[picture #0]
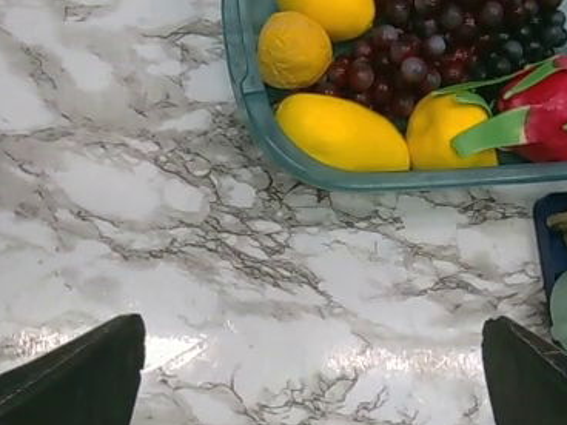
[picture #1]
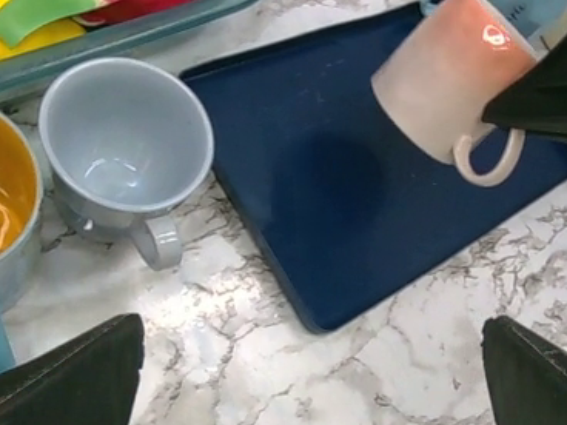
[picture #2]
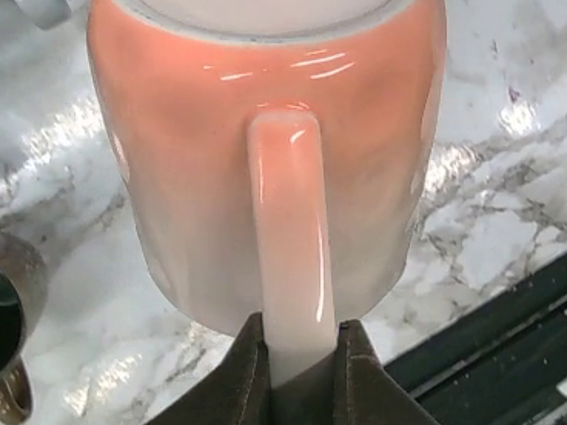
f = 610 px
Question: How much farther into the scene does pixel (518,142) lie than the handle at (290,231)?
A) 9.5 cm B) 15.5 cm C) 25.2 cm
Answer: C)

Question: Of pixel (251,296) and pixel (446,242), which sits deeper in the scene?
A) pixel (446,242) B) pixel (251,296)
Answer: A)

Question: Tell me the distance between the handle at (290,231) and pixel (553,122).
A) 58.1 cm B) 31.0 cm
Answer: B)

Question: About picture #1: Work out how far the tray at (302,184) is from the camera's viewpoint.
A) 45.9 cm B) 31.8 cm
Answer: A)

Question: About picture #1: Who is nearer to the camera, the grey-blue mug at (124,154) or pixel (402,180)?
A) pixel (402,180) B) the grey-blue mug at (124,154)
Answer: B)

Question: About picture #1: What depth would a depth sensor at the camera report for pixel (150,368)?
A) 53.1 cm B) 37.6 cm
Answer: B)

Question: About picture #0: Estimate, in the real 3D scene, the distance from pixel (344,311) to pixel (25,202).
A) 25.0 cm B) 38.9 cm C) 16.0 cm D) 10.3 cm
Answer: A)

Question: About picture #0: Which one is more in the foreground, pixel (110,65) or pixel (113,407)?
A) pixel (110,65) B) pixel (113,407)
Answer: B)

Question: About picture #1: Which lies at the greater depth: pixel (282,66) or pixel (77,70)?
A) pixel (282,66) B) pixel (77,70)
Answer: A)

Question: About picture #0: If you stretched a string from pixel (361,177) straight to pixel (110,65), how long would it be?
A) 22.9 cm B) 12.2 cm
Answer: A)

